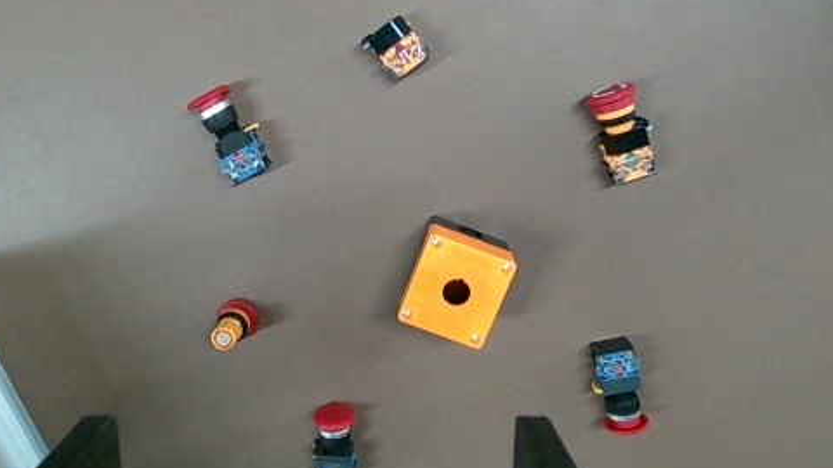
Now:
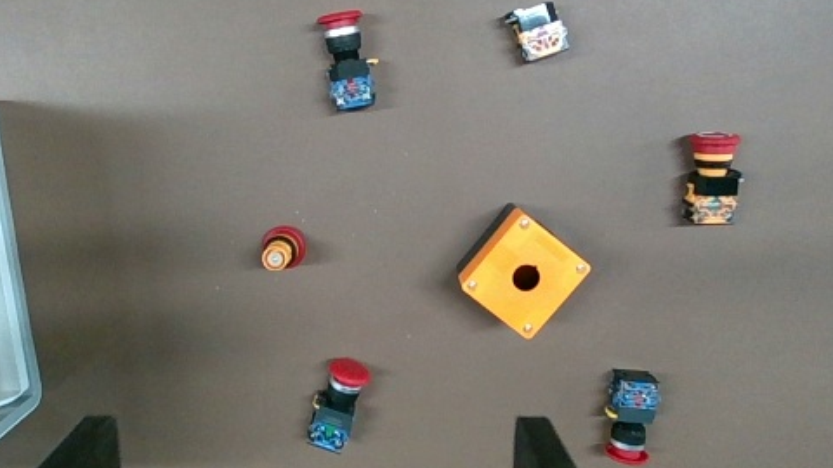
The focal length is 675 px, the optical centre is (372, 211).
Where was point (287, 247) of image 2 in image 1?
[234, 322]
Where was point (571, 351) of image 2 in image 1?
[542, 337]
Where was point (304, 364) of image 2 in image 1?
[294, 418]
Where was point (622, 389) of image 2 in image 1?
[598, 363]
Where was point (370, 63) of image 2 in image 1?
[252, 129]
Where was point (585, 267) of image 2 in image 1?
[511, 266]
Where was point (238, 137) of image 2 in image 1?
[162, 232]
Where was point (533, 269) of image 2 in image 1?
[460, 282]
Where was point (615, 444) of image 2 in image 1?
[611, 418]
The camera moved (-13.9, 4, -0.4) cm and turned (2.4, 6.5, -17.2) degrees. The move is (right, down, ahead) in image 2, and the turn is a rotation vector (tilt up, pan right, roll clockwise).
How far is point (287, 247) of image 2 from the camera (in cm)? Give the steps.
Same point in image 1: (234, 322)
Lens distortion: small
Without the rotation = (234, 322) rotated by (-2.4, -6.5, 17.2) degrees = (119, 296)
Parallax in x = 119 - 287 = -168 px
Pixels from centre = 119 - 372 = -253 px
Depth = (focal length * move right - pixels from centre * move ahead) / parallax = (675 * (-13.9) - (-253) * (-0.4)) / (-168) = (-9382.5 - 101.2) / (-168) = -9483.7 / (-168) = 56.5 cm
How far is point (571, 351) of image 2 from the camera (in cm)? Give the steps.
Same point in image 1: (542, 337)
Lens distortion: small
Without the rotation = (542, 337) rotated by (-2.4, -6.5, 17.2) degrees = (417, 397)
Parallax in x = 417 - 571 = -154 px
Pixels from centre = 417 - 372 = 45 px
Depth = (focal length * move right - pixels from centre * move ahead) / parallax = (675 * (-13.9) - 45 * (-0.4)) / (-154) = (-9382.5 - (-18)) / (-154) = -9364.5 / (-154) = 60.8 cm
